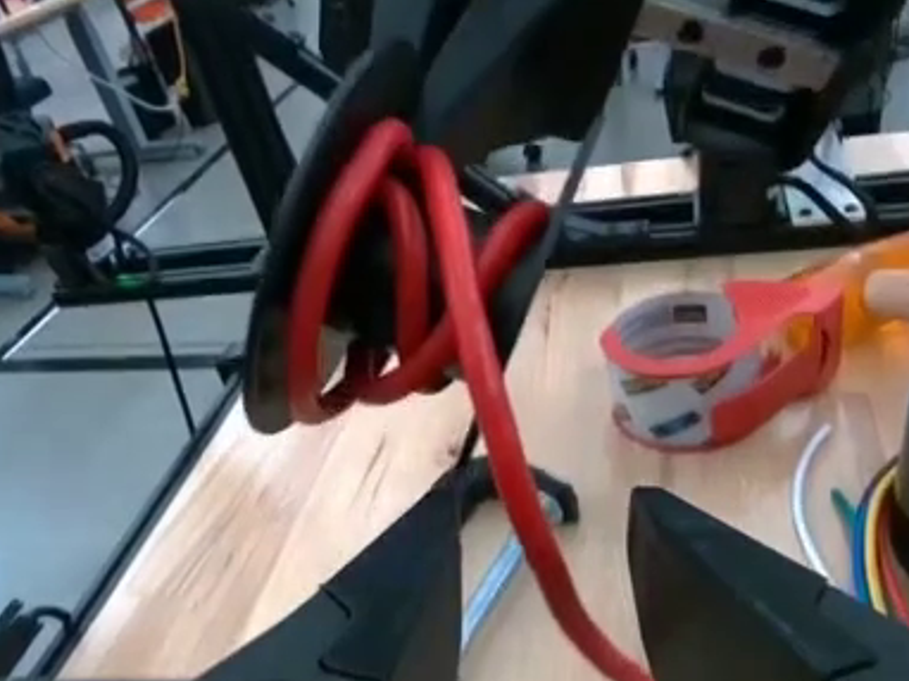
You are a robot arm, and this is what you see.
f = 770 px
Input: what's the side-to-side gap from the fingers to the orange-red tape roll near (705, 365)
I need it in inches.
Output: 4.5 inches to the right.
Input: If we only count the gripper's forward direction, how far is the orange-red tape roll near (705, 365) from the fingertips (inches)?
Output: Roughly 11.3 inches.
